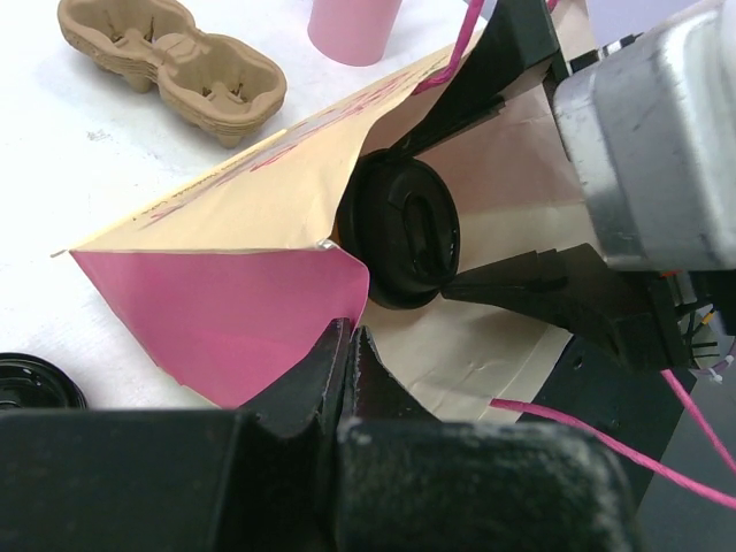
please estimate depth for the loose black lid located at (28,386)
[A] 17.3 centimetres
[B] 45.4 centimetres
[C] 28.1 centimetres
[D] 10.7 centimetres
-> [C] 28.1 centimetres
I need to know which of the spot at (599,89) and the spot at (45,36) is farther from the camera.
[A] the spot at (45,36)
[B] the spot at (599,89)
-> [A] the spot at (45,36)
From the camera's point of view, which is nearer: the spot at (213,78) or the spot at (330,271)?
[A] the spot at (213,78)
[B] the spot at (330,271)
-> [B] the spot at (330,271)
